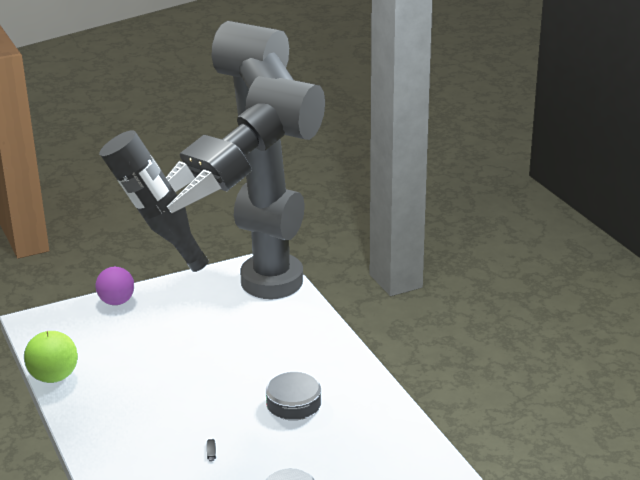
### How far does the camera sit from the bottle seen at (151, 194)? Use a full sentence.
From the viewpoint of this photo, the bottle seen at (151, 194) is 5.9 feet away.

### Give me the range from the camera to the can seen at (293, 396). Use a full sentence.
The camera sees the can seen at (293, 396) at a depth of 6.2 feet.

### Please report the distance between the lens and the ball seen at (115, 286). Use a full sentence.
The ball seen at (115, 286) is at a depth of 7.0 feet.

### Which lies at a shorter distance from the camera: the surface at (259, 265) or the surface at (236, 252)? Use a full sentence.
Between the surface at (259, 265) and the surface at (236, 252), the lens is nearest to the surface at (259, 265).

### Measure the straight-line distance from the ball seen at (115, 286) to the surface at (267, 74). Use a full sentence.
Between the ball seen at (115, 286) and the surface at (267, 74), the distance is 1.6 feet.

